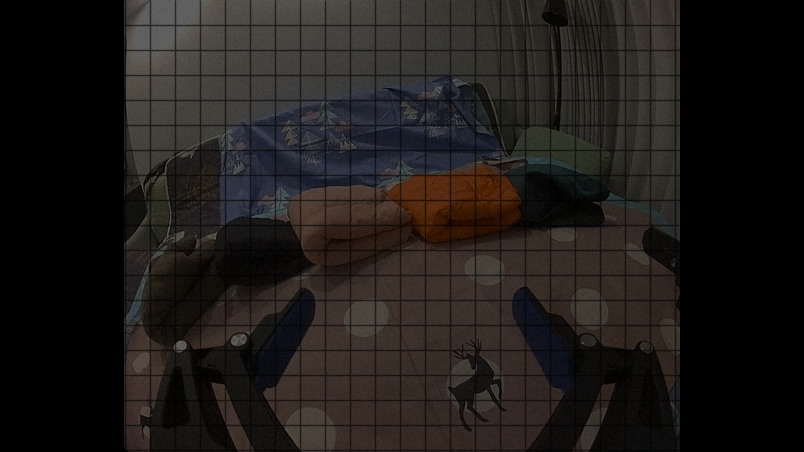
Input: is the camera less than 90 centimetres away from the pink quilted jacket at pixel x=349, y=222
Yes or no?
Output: yes
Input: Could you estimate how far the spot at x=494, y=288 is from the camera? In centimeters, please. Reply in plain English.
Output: The z-distance from the camera to the spot at x=494, y=288 is 34.3 centimetres.
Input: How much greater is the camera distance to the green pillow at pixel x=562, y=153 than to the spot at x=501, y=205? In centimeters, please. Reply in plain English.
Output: The green pillow at pixel x=562, y=153 is farther from the camera than the spot at x=501, y=205 by 42.4 centimetres.
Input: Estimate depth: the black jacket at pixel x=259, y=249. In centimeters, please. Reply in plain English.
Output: Seen from the camera, the black jacket at pixel x=259, y=249 lies at a depth of 39.9 centimetres.
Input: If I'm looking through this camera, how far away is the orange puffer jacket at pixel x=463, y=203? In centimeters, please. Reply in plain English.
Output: The orange puffer jacket at pixel x=463, y=203 sits 44.7 centimetres from the camera.
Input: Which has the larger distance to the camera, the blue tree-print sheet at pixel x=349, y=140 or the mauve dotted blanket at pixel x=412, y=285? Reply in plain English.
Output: Ranking the blue tree-print sheet at pixel x=349, y=140 and the mauve dotted blanket at pixel x=412, y=285 by depth, the farther comes out as the blue tree-print sheet.
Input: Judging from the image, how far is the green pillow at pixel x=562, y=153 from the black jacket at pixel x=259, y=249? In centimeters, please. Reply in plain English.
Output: The distance of the green pillow at pixel x=562, y=153 from the black jacket at pixel x=259, y=249 is about 113.8 centimetres.
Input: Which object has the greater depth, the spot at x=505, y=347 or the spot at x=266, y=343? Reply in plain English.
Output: When the spot at x=505, y=347 and the spot at x=266, y=343 are compared by camera distance, the farther is the spot at x=505, y=347.
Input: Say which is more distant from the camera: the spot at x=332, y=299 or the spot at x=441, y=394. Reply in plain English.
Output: Given the spot at x=332, y=299 and the spot at x=441, y=394, the farther one from the lens is the spot at x=332, y=299.
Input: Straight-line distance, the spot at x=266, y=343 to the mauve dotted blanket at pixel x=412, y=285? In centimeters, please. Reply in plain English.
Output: A straight line from the spot at x=266, y=343 to the mauve dotted blanket at pixel x=412, y=285 would be 32.1 centimetres long.
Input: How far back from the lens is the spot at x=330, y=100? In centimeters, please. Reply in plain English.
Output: The spot at x=330, y=100 is at a depth of 105.7 centimetres.
